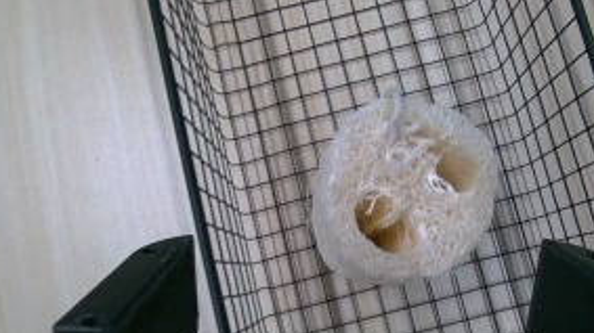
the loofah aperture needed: 5.9 centimeters
